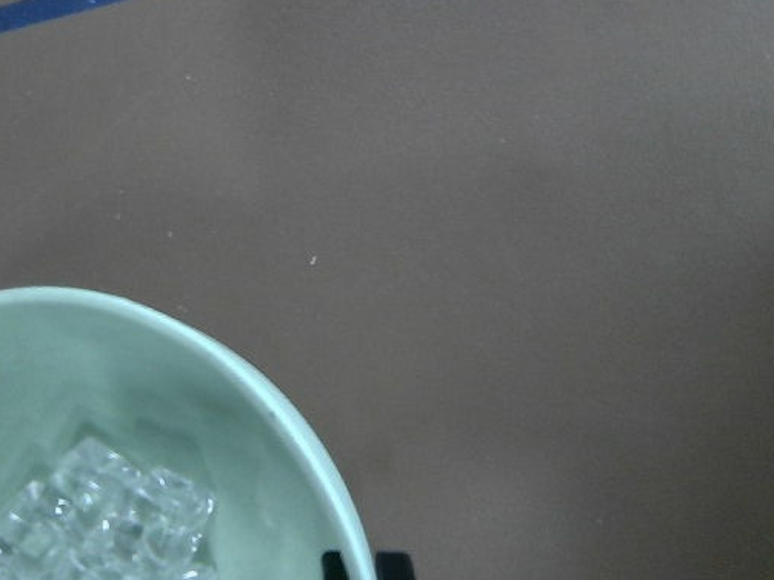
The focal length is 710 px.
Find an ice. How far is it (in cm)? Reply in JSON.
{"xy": [100, 520], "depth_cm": 19.8}
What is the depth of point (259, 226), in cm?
22.3
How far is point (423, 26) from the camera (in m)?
0.219
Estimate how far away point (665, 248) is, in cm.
19.7
